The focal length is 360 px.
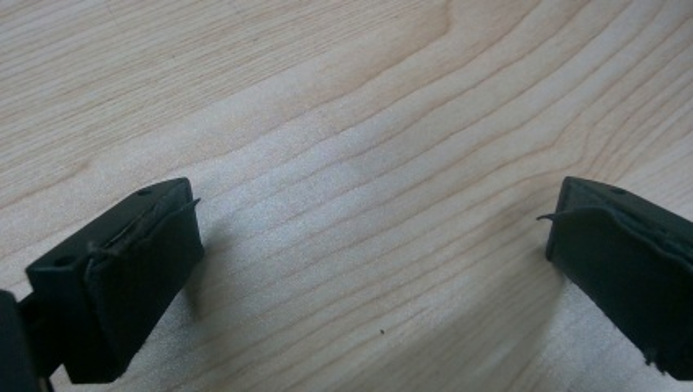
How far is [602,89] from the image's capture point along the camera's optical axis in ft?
0.398

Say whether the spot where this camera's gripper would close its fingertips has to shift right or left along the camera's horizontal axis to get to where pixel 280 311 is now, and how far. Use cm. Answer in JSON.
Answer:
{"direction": "left", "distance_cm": 2.7}

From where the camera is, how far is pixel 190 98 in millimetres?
118

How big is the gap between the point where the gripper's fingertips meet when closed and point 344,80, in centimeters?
4.4

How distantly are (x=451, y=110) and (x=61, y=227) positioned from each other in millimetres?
124

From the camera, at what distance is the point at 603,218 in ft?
0.230

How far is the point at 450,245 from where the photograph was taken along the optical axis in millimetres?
100

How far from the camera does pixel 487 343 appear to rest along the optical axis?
3.57 inches

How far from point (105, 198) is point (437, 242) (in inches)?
3.86

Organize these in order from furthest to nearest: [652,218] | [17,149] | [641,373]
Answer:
[17,149] > [641,373] > [652,218]

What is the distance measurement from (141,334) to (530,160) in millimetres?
112

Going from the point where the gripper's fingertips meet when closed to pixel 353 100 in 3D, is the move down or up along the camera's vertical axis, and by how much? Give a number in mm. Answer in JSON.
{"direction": "up", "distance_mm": 34}

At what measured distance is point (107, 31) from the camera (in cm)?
12.8

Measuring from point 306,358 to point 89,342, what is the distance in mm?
48

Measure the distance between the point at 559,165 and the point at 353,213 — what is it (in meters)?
0.066

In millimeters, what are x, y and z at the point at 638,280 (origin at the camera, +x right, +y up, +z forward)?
(53, -15, 64)

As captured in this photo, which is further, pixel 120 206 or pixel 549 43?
pixel 549 43

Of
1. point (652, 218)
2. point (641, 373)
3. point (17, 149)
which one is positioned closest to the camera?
point (652, 218)

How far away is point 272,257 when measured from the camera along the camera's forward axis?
9.8 cm

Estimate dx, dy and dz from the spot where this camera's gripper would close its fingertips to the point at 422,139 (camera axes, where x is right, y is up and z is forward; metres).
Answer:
(0.014, 0.020, 0.001)

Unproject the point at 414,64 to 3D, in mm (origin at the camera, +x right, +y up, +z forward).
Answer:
(24, 46, 124)

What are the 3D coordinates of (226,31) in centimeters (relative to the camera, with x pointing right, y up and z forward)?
(-4.4, 6.0, 12.9)

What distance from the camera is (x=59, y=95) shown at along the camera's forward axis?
0.118m

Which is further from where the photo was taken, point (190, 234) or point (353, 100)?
point (353, 100)

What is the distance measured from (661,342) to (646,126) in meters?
0.086

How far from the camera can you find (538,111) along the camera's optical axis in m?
0.117

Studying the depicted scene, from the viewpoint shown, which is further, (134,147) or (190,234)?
(134,147)
